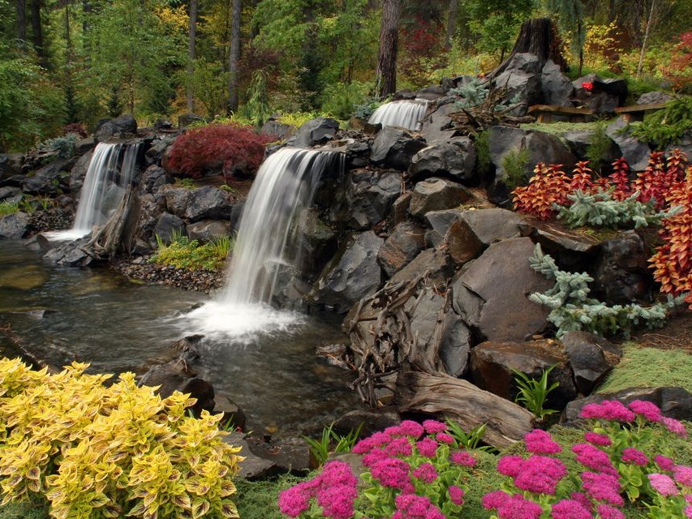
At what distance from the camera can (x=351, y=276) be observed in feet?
31.2

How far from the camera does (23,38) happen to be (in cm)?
2649

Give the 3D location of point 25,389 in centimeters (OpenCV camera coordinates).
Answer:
(-267, 108, 379)

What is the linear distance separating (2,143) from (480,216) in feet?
78.9

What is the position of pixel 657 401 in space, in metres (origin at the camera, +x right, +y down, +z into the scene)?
(2.67, 1.21, 4.04)

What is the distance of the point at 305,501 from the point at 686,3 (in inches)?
1052

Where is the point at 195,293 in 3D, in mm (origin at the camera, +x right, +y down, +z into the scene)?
(-3625, 812, 11080)

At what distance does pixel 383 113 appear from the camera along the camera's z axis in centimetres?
1405

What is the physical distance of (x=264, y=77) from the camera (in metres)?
21.5

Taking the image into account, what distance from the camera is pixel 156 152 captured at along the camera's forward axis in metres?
16.5

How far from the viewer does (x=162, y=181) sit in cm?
1559

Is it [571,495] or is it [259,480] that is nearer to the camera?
[571,495]

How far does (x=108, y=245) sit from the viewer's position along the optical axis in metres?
13.3

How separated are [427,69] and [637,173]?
16.9 metres

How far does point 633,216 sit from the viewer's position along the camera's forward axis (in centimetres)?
657

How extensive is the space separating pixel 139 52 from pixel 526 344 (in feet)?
75.5

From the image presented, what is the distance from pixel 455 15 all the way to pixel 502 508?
28.9 metres

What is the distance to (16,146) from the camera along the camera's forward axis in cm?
2240

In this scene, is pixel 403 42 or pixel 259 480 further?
pixel 403 42

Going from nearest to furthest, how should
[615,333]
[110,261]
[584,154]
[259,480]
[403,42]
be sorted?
[259,480]
[615,333]
[584,154]
[110,261]
[403,42]

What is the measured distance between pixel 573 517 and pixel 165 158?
15876mm

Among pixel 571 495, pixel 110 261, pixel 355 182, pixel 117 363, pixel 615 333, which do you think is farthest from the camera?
pixel 110 261

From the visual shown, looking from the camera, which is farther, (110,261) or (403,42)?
(403,42)
